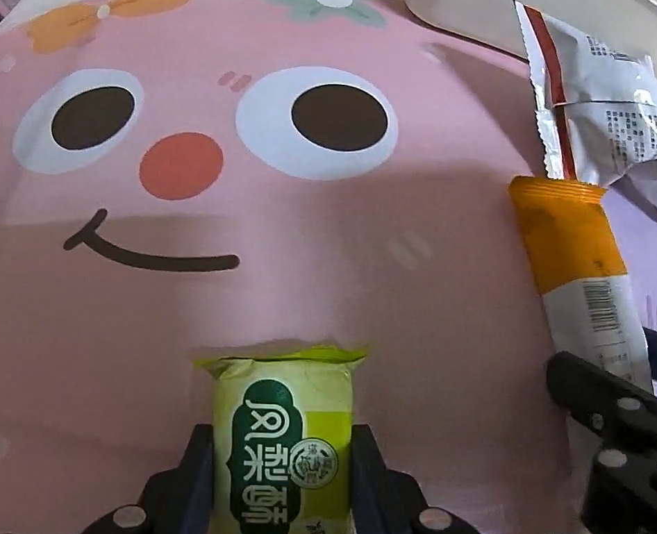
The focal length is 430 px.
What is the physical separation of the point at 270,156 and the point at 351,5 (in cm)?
12.8

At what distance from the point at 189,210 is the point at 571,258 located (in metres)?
0.144

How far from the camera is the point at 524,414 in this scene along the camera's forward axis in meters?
0.135

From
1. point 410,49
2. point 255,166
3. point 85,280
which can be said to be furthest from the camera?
point 410,49

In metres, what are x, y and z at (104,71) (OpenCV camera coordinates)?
(-0.107, -0.103, 0.177)

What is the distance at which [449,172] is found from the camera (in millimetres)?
171

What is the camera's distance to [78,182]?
0.493 feet

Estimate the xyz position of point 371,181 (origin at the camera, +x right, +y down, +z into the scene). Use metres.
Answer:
(0.017, -0.033, 0.164)

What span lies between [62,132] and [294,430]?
163 millimetres

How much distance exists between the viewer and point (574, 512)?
123 mm

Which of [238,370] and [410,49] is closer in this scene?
[238,370]

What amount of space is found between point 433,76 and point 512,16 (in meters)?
0.065

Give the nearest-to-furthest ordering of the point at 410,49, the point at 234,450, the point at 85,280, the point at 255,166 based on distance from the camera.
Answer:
the point at 234,450, the point at 85,280, the point at 255,166, the point at 410,49

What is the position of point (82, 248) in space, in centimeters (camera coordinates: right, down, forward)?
(-9.0, -0.9, 13.9)

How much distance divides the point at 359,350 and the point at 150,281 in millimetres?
74

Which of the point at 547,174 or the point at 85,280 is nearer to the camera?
the point at 85,280

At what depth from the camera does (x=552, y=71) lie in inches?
6.26

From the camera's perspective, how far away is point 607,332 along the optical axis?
0.430 feet

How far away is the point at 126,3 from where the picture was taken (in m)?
0.205

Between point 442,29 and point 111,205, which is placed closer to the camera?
point 111,205

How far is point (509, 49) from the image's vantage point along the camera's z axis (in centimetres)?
21.2

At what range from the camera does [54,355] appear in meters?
0.123

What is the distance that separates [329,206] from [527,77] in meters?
0.155
